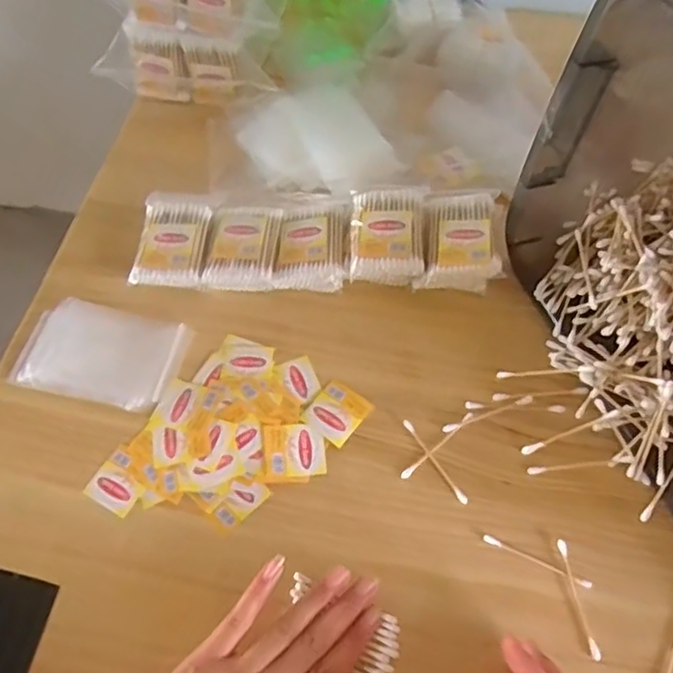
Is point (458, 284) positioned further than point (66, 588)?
Yes

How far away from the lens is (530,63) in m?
0.63

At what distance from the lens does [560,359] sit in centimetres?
49.2

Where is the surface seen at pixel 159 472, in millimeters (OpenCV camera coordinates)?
(-127, 97, 465)

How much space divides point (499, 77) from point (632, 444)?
372 mm

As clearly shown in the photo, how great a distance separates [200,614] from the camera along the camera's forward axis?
16.75 inches

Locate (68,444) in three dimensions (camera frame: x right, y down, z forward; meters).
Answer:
(-0.197, 0.079, 0.477)

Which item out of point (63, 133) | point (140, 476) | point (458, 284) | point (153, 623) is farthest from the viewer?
point (63, 133)

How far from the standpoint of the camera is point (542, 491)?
17.75 inches

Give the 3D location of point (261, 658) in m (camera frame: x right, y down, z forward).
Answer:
(-0.043, 0.186, 0.375)

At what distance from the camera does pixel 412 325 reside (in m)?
0.53

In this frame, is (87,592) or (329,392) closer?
(87,592)

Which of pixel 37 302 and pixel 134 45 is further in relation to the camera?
pixel 134 45

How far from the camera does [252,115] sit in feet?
2.00

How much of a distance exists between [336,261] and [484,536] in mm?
232

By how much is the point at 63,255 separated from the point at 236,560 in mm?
320

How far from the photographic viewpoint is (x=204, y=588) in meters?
0.43

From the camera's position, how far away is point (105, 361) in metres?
0.51

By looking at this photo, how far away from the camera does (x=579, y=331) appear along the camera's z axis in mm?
500

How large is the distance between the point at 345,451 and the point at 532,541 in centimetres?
14.1

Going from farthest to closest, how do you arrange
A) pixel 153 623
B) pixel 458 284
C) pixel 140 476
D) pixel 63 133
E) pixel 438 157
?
pixel 63 133 > pixel 438 157 > pixel 458 284 > pixel 140 476 > pixel 153 623

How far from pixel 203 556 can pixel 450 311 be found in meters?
0.27

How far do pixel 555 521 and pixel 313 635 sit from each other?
17.9 cm
